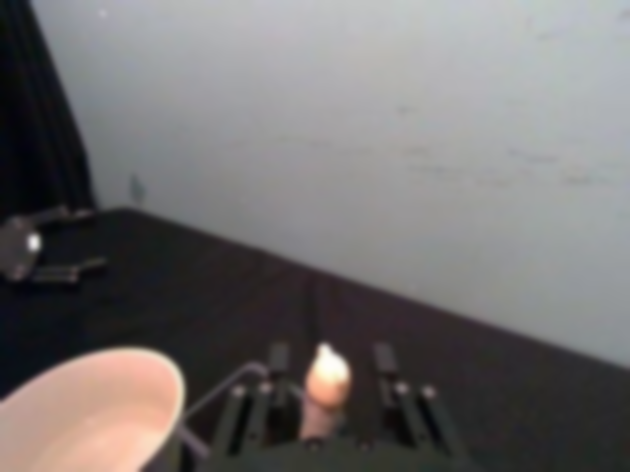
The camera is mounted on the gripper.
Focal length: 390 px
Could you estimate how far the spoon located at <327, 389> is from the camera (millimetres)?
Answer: 142 millimeters
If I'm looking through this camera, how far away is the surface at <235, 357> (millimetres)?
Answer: 391 millimeters
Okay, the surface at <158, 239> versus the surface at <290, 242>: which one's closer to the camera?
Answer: The surface at <290, 242>
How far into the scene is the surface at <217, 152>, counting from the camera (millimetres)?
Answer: 603 millimeters
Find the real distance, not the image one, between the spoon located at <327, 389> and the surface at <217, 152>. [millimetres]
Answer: 521 millimeters
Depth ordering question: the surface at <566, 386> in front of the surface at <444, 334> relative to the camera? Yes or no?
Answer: Yes
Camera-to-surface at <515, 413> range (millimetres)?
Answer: 310 millimeters
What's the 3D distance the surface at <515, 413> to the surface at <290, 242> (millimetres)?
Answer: 356 millimeters
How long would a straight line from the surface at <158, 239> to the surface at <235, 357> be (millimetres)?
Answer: 372 millimeters
